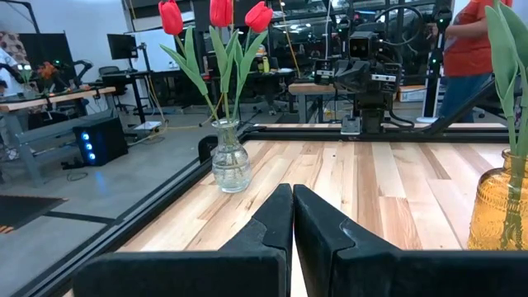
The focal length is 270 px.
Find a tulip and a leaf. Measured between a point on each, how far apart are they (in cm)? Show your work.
Tulip: at (169, 15), depth ≈ 38.8 cm
Leaf: at (195, 77), depth ≈ 43.8 cm
Gap in the image plane ≈ 8.3 cm
Depth gap = 43.8 - 38.8 = 5.0 cm
Distance = sqrt(gap in the image plane^2 + depth gap^2) = sqrt(8.3^2 + 5.0^2) = 9.7 cm
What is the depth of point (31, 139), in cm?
272.6
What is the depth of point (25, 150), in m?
2.689
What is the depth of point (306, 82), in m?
2.126
